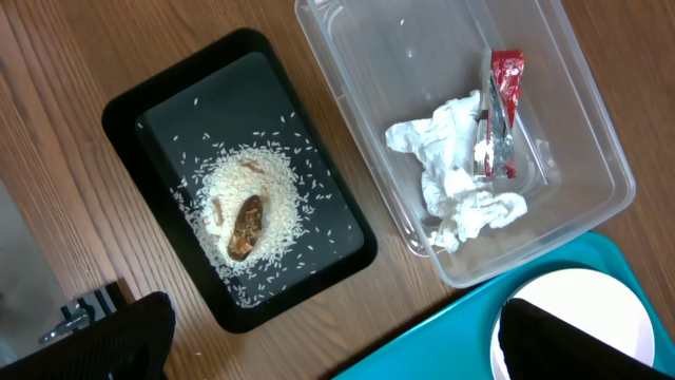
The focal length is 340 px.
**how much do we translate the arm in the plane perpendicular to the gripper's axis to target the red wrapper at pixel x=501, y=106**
right: 16 centimetres; up: 0 centimetres

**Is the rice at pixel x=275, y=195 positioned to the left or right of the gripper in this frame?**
left

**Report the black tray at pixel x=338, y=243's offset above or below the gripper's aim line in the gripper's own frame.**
down: 15 centimetres

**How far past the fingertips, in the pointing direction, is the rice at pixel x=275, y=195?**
about 27 centimetres

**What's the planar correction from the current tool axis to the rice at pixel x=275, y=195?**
left: 7 centimetres; down: 10 centimetres

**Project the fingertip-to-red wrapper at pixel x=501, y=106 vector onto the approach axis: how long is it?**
about 27 centimetres

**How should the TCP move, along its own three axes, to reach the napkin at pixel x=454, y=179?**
right: 11 centimetres; down: 7 centimetres; forward: 24 centimetres

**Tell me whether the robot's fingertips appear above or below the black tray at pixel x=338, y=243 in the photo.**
below

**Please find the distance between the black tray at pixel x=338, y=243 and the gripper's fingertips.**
about 29 centimetres

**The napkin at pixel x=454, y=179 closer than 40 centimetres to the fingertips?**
yes

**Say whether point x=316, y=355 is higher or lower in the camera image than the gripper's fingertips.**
lower

